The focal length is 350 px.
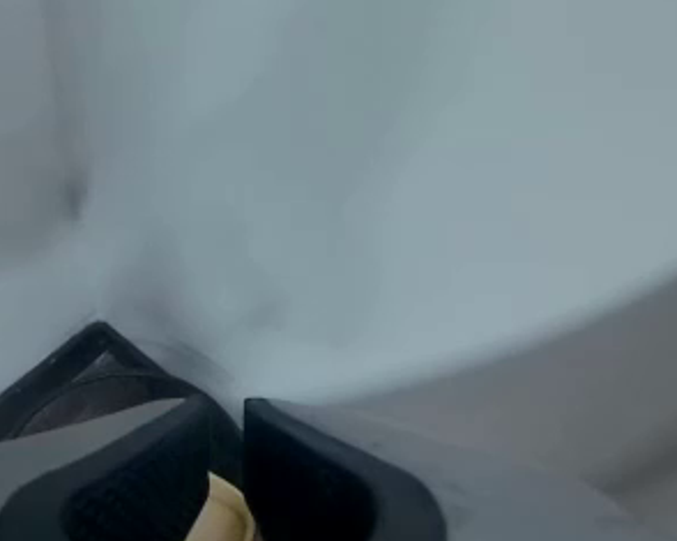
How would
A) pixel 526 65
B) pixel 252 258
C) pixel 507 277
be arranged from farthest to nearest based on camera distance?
pixel 252 258, pixel 507 277, pixel 526 65

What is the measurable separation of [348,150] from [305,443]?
0.469 feet

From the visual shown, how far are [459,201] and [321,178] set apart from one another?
74 mm

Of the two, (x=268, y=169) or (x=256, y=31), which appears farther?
(x=268, y=169)

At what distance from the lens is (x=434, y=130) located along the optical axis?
0.159m

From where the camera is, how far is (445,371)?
0.781 ft

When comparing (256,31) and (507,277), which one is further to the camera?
(507,277)

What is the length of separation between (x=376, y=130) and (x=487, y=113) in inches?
2.02

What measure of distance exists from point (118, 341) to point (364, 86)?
47.0cm

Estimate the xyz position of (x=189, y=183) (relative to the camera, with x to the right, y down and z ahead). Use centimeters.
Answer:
(-10.7, -6.4, 23.3)

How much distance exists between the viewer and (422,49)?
13.9 cm

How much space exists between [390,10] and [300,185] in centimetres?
10.5

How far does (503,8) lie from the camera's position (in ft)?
0.391

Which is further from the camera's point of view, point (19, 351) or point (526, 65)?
point (19, 351)

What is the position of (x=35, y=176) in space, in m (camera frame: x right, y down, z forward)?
(-0.303, -0.092, 0.255)

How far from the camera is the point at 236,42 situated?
0.161 meters

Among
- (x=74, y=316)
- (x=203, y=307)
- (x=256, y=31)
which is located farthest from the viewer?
(x=74, y=316)

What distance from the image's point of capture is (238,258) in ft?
0.844

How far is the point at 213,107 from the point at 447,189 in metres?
0.144

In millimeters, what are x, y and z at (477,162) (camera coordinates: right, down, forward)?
(66, -47, 160)

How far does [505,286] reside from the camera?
0.190 metres

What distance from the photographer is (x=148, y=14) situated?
16.3 centimetres

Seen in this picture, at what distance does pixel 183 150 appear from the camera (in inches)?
8.61
